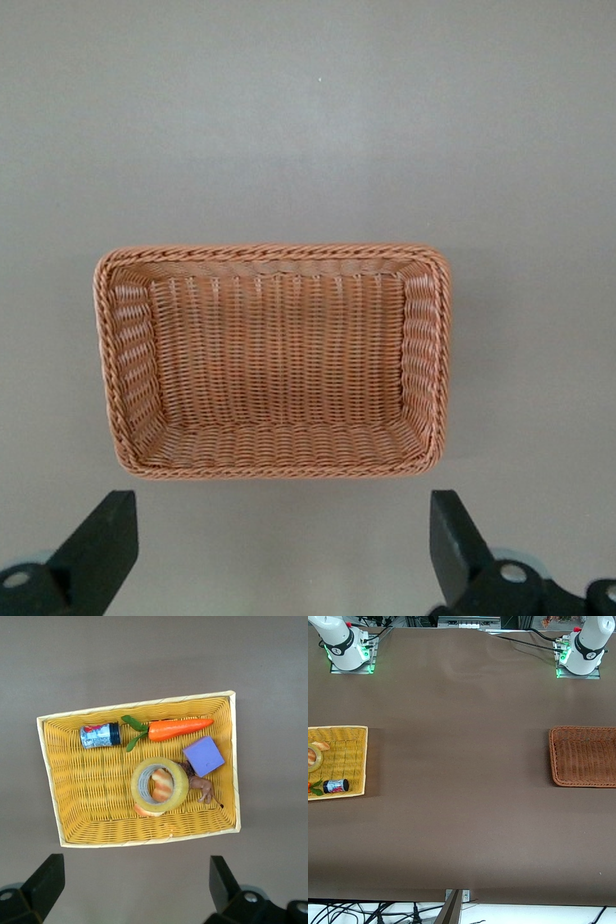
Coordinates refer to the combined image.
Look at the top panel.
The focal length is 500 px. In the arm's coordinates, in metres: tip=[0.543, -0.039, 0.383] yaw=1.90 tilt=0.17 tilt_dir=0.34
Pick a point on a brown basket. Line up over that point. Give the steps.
Brown basket: at (132, 374)
Where the gripper would land: (305, 282)
Offset right in the image: about -0.181 m
Offset up in the image: about -0.085 m
Image right, in the arm's axes = (cos(yaw), sin(yaw)) = (cos(1.90), sin(1.90)) = (-0.323, 0.946)
Image up, in the arm's axes = (-sin(yaw), cos(yaw)) = (-0.946, -0.323)
Move = offset right * image right + offset up * image up = -0.181 * (-0.323, 0.946) + (-0.085) * (-0.946, -0.323) = (0.139, -0.144) m
New position = tip + move = (0.543, -0.039) + (0.139, -0.144) = (0.682, -0.183) m
Distance to move = sqrt(0.139^2 + (-0.144)^2) = 0.200 m
Lined up already (within 0.02 m)? 0.200 >= 0.02, so no
